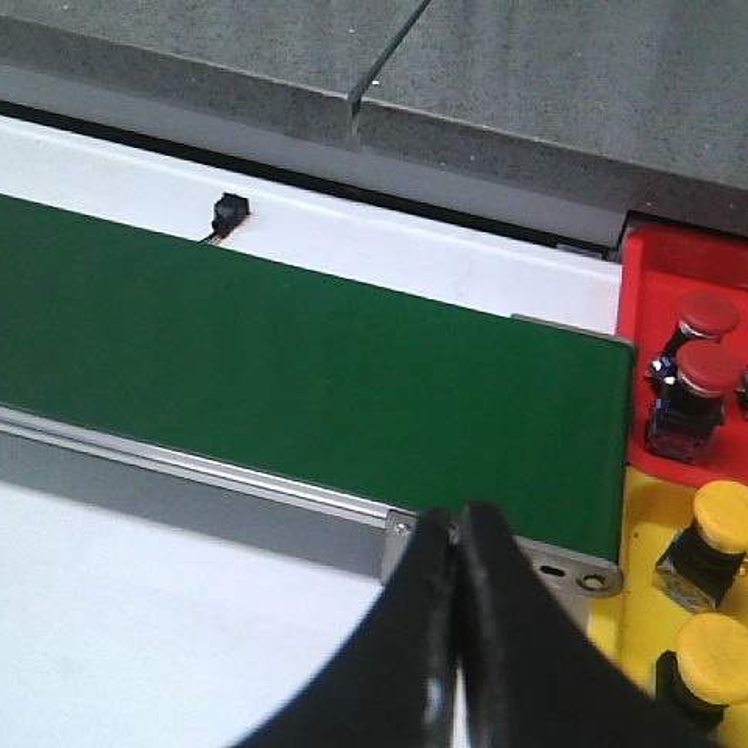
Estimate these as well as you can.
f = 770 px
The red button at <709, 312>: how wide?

0.035 m.

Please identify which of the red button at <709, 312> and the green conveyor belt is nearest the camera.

The green conveyor belt.

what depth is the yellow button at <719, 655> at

0.320 m.

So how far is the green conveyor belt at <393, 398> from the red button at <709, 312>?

0.206 m.

